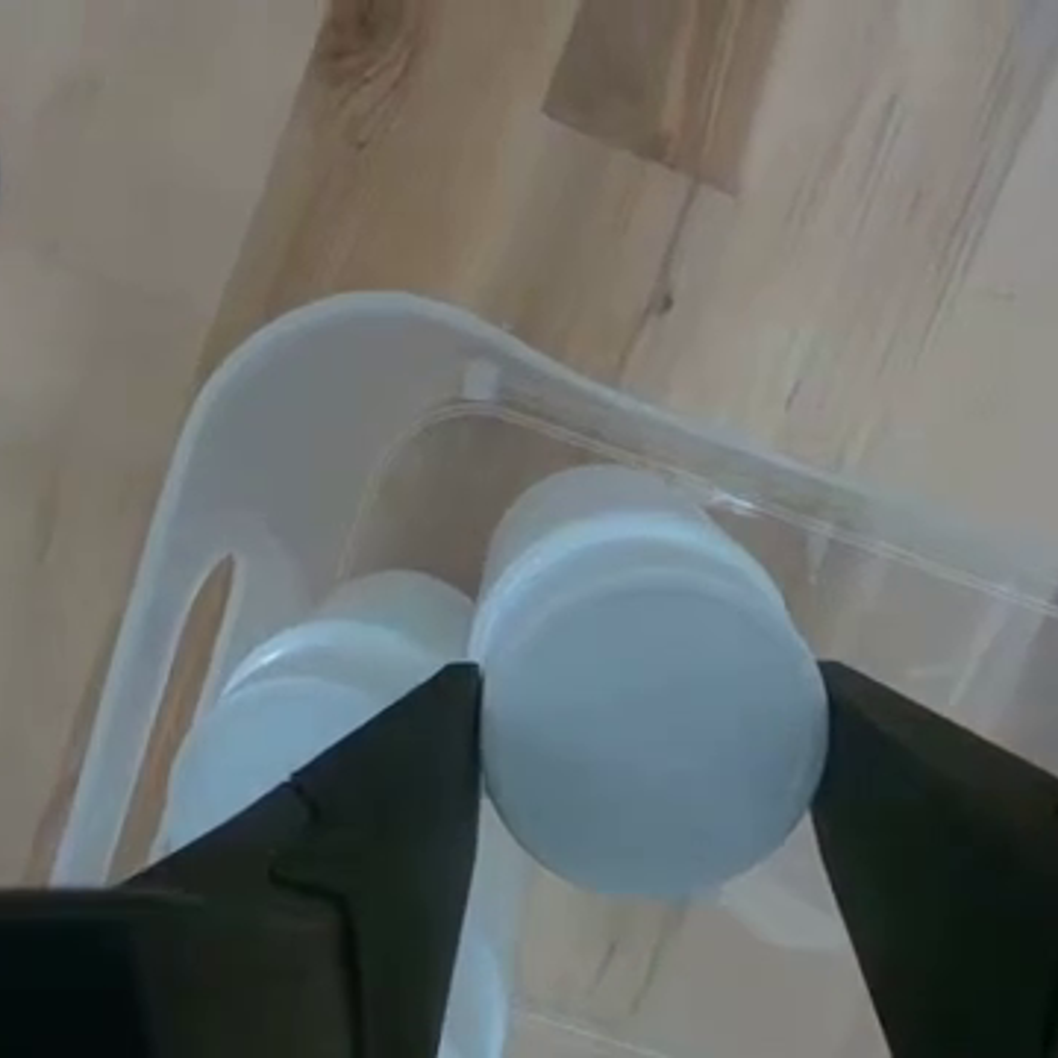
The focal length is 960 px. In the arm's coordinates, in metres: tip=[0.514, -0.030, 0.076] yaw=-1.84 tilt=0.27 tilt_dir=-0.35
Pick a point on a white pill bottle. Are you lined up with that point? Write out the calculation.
White pill bottle: at (645, 709)
Where the gripper would land: (641, 702)
Offset right in the picture ~ -0.002 m
Offset up in the picture ~ 0.003 m
Picture right, in the arm's axes = (cos(yaw), sin(yaw)) = (cos(-1.84), sin(-1.84)) = (-0.266, -0.964)
Picture up, in the arm's axes = (-sin(yaw), cos(yaw)) = (0.964, -0.266)
Move = offset right * picture right + offset up * picture up = -0.002 * (-0.266, -0.964) + 0.003 * (0.964, -0.266) = (0.003, 0.001) m
Target = tip + move = (0.514, -0.030) + (0.003, 0.001) = (0.517, -0.029) m
Length of the move = sqrt(0.003**2 + 0.001**2) = 0.003 m
Lined up (within 0.02 m)? 0.003 < 0.02, so yes
